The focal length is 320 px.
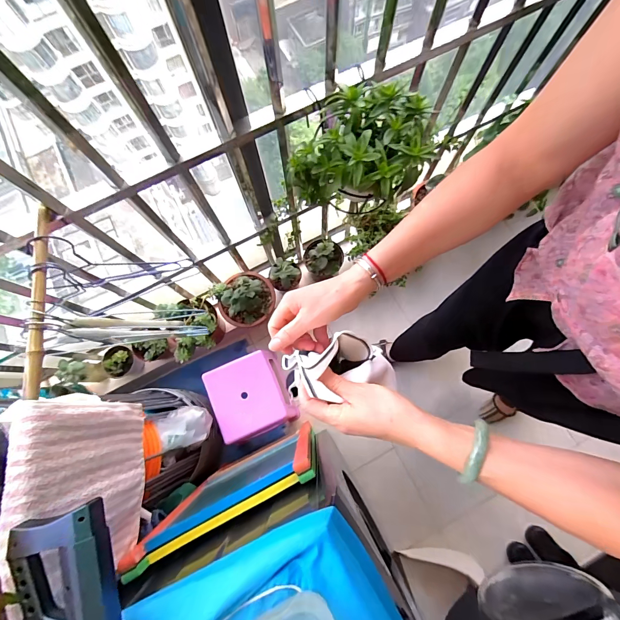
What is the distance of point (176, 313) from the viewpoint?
1.006 metres

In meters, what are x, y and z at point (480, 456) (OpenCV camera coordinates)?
(0.155, 0.133, 0.289)

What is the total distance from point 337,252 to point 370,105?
1.930 ft

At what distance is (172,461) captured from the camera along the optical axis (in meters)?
0.842

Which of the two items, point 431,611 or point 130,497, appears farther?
point 431,611

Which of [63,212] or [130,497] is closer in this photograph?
[63,212]

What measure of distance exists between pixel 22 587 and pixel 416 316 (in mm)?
1171

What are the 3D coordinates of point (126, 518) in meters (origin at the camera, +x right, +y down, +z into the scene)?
(-0.332, 0.376, 0.574)

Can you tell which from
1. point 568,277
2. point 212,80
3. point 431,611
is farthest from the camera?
point 431,611

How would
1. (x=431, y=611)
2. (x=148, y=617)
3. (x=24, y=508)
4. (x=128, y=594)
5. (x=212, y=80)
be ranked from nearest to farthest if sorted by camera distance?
(x=148, y=617), (x=24, y=508), (x=212, y=80), (x=128, y=594), (x=431, y=611)

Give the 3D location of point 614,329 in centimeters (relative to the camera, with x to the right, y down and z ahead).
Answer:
(21.8, 1.4, 22.8)

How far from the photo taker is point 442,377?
117.1 cm

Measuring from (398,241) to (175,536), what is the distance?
64.5cm

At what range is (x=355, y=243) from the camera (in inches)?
44.89

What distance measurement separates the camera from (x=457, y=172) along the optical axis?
1.161 feet

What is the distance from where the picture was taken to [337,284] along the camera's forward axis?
1.206 feet

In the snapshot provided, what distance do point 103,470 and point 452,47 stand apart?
1004mm

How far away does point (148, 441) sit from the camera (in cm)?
78.7

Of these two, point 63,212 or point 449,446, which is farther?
point 63,212

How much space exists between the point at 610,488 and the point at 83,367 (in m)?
1.232

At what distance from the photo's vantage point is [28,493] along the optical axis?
0.401m

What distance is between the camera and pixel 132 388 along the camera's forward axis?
46.83 inches

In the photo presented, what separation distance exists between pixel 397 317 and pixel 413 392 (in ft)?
0.953
